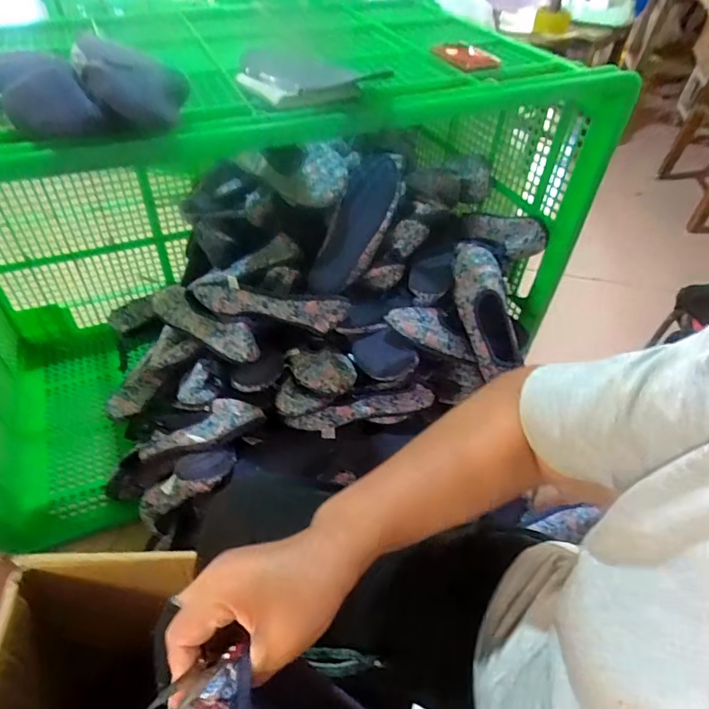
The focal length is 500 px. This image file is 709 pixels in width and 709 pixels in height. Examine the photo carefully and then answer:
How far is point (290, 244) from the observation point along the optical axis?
1015 mm

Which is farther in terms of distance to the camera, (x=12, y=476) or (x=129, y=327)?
(x=129, y=327)

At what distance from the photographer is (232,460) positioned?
0.73 meters

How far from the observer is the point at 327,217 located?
36.34 inches

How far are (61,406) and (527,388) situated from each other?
1.03m

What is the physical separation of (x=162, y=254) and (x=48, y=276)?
0.809 ft

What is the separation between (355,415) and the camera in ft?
2.78

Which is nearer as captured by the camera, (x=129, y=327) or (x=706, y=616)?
(x=706, y=616)

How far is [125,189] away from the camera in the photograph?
1.03 meters

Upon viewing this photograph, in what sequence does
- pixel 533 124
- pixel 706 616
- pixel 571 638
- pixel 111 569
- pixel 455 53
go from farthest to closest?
pixel 533 124, pixel 455 53, pixel 111 569, pixel 571 638, pixel 706 616

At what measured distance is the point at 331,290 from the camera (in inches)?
38.09

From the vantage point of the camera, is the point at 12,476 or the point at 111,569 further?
the point at 12,476

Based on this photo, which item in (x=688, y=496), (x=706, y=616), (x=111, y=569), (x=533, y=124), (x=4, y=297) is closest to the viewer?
(x=706, y=616)

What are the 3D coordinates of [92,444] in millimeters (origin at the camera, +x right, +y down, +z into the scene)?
(-535, 185, 1004)

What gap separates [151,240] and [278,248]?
12.85 inches

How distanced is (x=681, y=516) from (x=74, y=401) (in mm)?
1128

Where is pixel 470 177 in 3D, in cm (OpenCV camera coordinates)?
(21.6, -33.2, 96.2)

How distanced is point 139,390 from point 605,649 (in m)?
0.79

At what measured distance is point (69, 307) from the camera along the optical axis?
114.3 centimetres

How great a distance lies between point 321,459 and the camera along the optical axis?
77.9cm

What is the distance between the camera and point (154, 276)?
1183 millimetres

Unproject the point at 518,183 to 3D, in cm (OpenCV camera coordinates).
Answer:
(30.3, -31.5, 95.4)

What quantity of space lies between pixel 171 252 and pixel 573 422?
1.05 m
